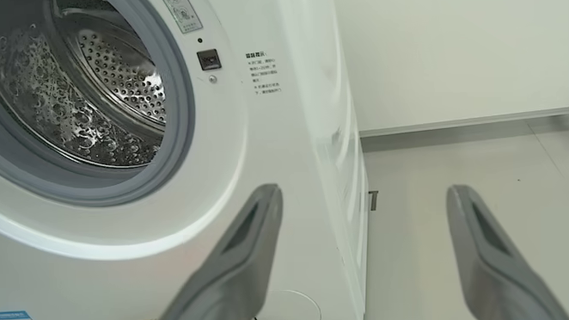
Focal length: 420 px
Question: Which is the far one, the spot at pixel [112, 75] or the spot at pixel [456, 306]?
Answer: The spot at pixel [112, 75].

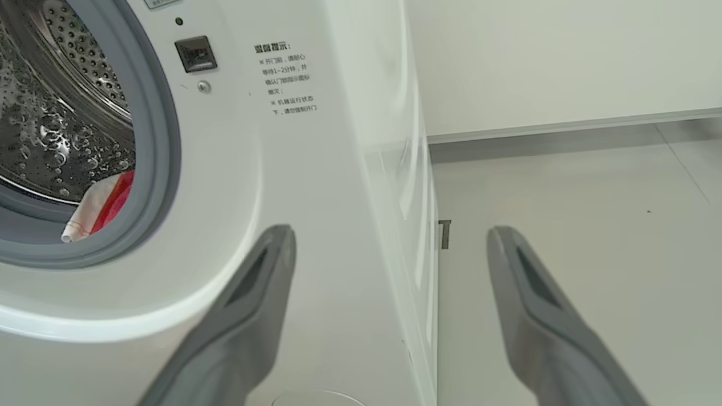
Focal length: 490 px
Question: Which is the far one, the spot at pixel [444, 97] or the spot at pixel [318, 311]?
Answer: The spot at pixel [444, 97].

